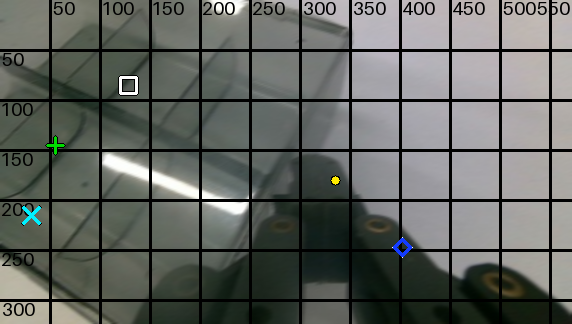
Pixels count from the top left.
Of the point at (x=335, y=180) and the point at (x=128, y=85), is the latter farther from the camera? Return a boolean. True
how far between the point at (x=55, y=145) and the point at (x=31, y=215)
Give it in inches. About 1.7 inches.
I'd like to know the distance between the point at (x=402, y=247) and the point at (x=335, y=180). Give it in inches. The distance is about 1.2 inches.
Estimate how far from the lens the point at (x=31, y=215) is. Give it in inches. Approximately 5.0 inches.
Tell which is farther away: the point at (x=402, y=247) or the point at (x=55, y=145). the point at (x=55, y=145)
